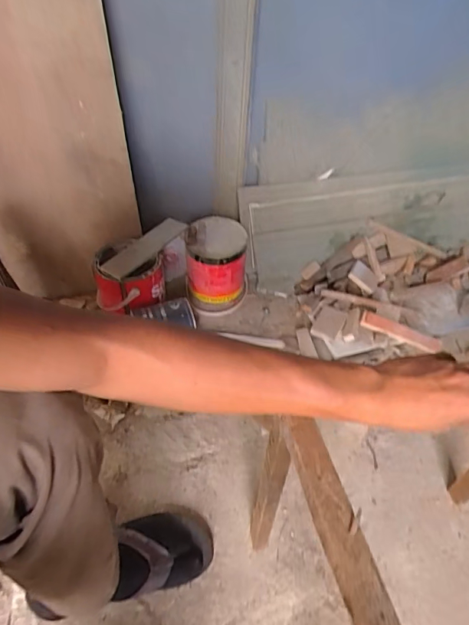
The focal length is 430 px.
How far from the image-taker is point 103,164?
95.7 cm

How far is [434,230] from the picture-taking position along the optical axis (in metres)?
1.23

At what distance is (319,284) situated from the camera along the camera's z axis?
1106 millimetres

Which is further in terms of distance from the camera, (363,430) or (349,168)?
(349,168)

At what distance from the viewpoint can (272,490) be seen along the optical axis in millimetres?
533

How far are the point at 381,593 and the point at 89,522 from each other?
9.95 inches

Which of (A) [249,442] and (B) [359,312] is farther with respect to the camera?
(B) [359,312]

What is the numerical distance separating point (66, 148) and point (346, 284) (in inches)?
29.08

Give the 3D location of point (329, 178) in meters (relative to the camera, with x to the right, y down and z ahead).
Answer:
(0.249, -0.350, 1.131)

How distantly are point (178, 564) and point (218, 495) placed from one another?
140 millimetres

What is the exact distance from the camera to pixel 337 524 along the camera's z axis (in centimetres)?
33.7

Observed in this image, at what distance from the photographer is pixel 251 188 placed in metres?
1.09

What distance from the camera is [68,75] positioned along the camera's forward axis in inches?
32.58

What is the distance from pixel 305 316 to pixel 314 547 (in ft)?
1.69

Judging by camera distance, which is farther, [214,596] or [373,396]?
[214,596]

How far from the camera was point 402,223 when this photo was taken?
122.2 centimetres

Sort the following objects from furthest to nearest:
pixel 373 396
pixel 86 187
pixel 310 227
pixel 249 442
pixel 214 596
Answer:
1. pixel 310 227
2. pixel 86 187
3. pixel 249 442
4. pixel 214 596
5. pixel 373 396

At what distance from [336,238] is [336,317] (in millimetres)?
219

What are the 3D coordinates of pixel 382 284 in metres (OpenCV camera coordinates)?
(0.400, -0.076, 1.172)

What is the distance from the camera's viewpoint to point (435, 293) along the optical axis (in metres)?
1.13

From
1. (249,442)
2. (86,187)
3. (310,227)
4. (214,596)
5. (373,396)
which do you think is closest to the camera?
(373,396)

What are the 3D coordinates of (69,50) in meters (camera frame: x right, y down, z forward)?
(-0.303, -0.481, 0.794)
